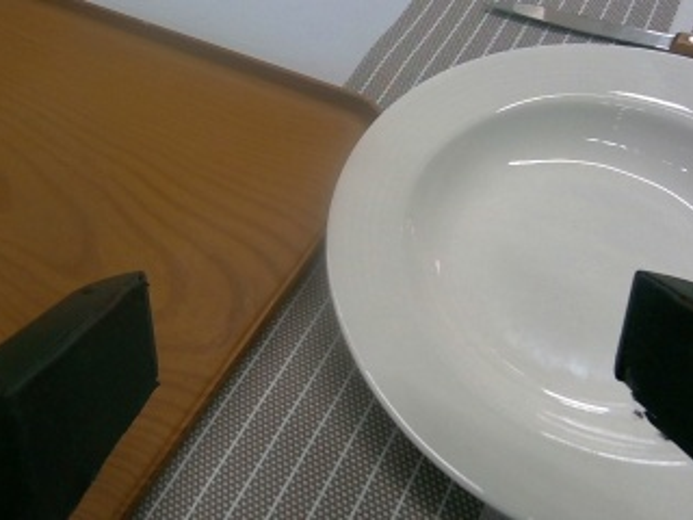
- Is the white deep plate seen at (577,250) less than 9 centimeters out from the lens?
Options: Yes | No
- No
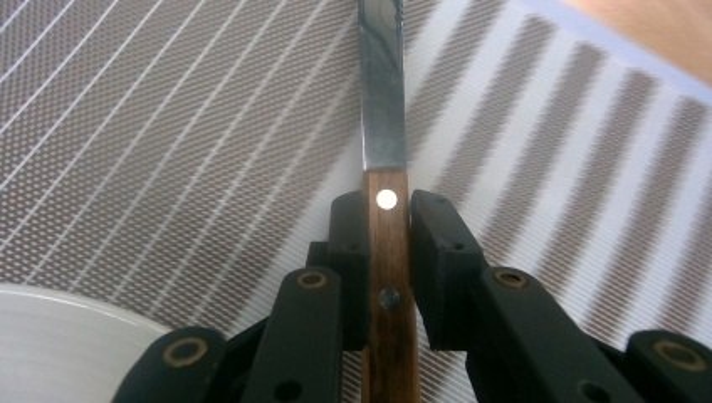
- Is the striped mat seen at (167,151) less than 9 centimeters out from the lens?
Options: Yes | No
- No
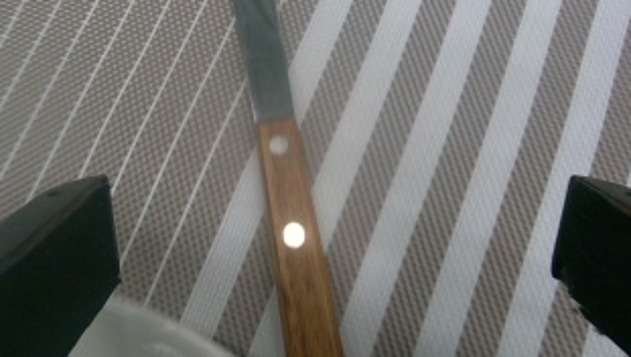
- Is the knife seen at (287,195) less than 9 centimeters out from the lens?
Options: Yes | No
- No
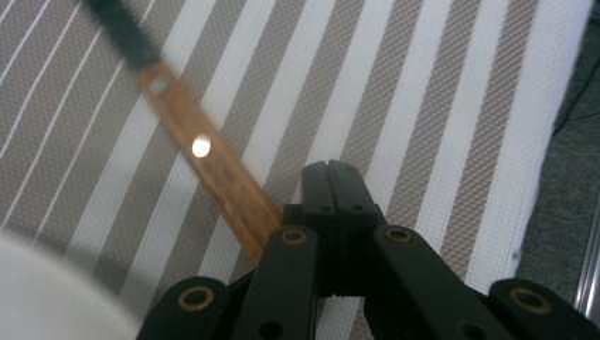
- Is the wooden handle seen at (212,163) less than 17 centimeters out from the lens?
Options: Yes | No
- Yes
